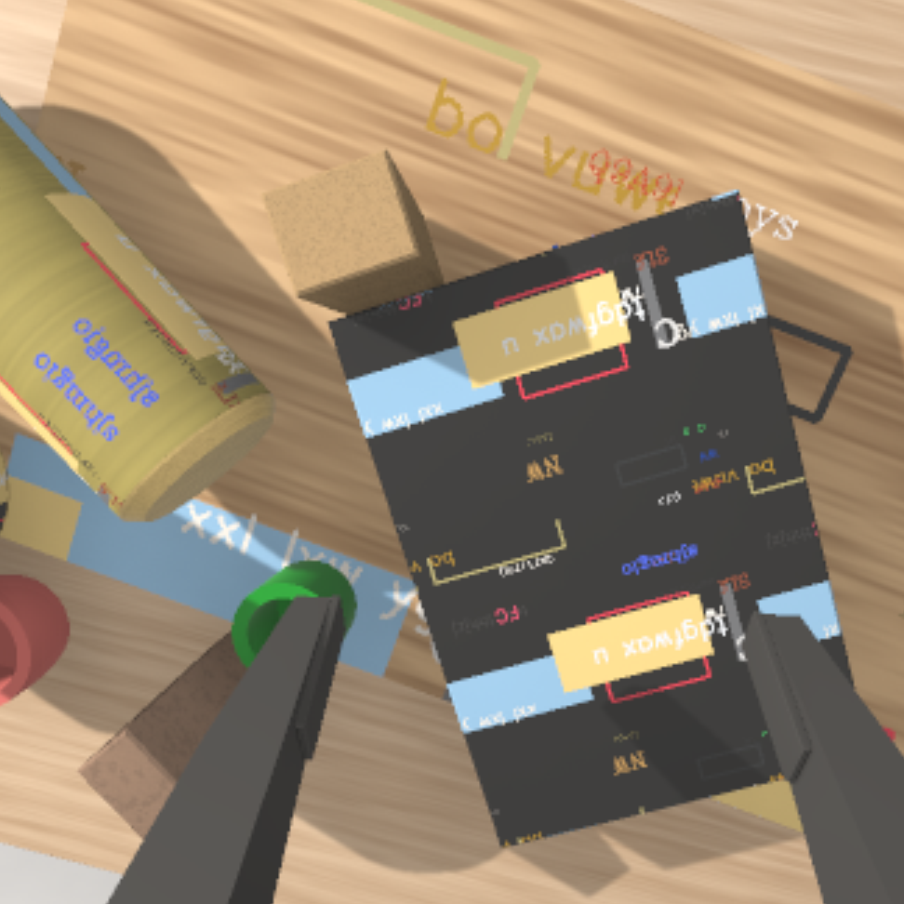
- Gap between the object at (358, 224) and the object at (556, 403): 0.3 centimetres
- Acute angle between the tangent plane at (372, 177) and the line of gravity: 89 deg
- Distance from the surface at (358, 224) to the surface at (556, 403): 6.5 centimetres
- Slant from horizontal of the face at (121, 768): 0 deg
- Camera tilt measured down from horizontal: 82 deg
